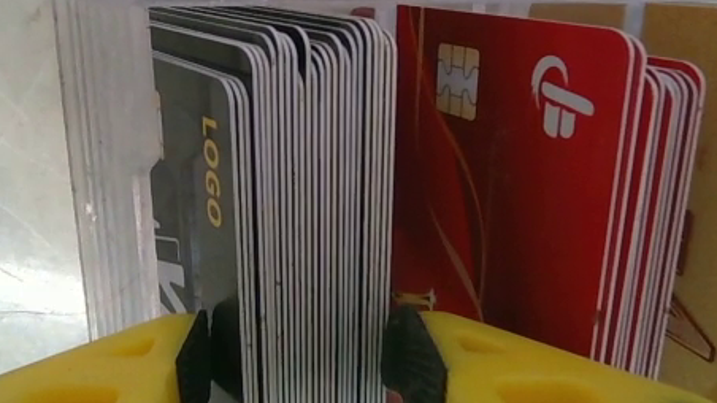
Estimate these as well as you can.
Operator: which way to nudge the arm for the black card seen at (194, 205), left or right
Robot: left
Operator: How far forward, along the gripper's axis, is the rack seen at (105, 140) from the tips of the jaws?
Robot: 4.8 centimeters
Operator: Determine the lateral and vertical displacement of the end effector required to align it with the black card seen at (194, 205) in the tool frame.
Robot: left 1.6 centimeters, up 2.0 centimeters
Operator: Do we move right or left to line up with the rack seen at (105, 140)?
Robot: left
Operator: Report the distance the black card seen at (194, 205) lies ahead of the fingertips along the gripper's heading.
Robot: 0.7 centimeters
